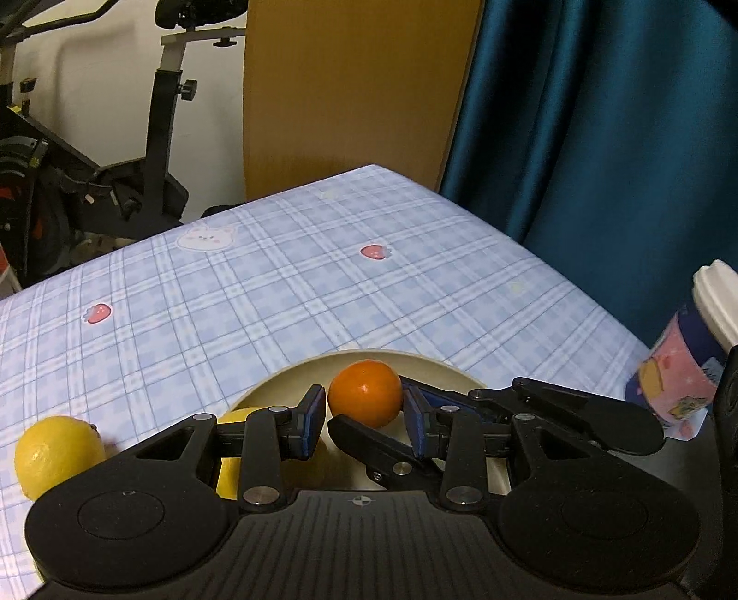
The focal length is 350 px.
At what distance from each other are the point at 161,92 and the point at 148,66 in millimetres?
337

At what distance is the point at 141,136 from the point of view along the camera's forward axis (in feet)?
2.762

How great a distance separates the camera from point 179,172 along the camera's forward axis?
96.6 cm

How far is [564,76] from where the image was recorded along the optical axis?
308 mm

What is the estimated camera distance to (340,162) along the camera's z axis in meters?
0.482

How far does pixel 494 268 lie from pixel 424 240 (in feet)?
0.264

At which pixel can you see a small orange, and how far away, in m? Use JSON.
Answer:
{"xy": [365, 392], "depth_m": 0.140}

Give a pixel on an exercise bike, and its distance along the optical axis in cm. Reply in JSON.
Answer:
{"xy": [92, 184], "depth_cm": 51.1}

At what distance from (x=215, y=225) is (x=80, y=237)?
0.899m

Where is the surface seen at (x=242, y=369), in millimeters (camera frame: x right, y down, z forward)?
(-81, 39, 221)

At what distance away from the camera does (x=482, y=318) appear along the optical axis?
11.27 inches

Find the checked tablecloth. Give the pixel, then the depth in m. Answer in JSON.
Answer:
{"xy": [277, 285], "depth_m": 0.282}

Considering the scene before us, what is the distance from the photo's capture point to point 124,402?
0.187 m

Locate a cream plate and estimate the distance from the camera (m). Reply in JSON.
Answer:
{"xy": [429, 364], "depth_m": 0.210}

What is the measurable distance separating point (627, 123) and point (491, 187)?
0.272 meters

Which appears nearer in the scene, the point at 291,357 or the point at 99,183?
the point at 291,357

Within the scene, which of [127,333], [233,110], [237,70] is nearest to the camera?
[127,333]

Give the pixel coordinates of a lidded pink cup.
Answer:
[681,379]

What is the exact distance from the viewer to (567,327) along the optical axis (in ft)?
0.960

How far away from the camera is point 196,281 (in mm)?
274

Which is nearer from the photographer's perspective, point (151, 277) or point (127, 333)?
point (127, 333)

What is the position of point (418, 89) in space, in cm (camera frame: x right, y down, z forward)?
(7.8, -31.2, 41.1)
